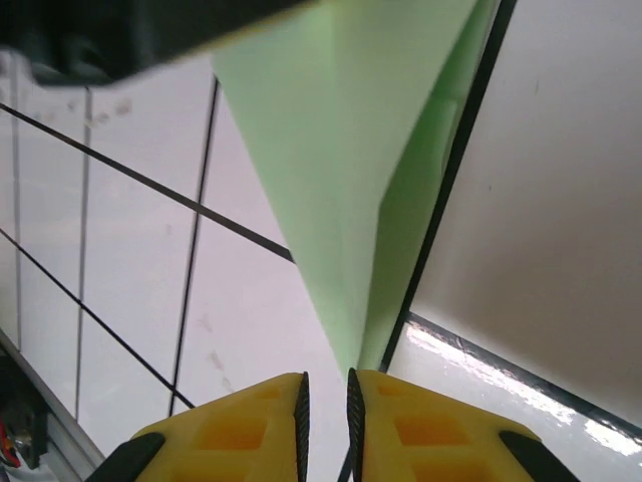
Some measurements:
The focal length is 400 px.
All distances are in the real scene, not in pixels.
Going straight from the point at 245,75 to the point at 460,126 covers 3 in.
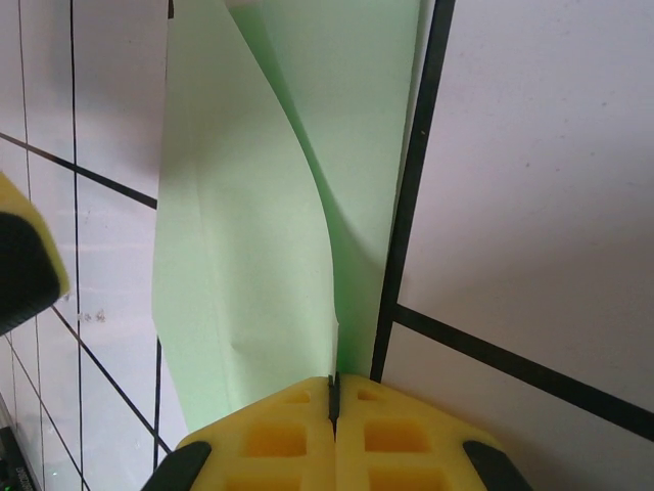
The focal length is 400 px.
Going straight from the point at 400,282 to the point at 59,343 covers 11 in.
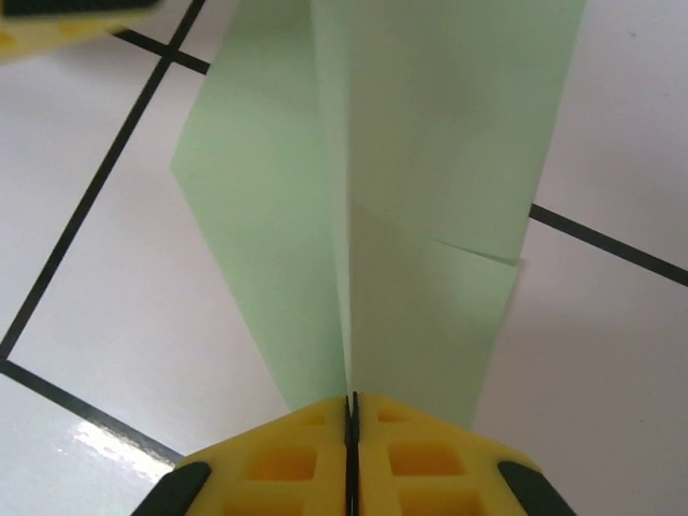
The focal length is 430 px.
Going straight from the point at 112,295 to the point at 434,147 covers 4 in.
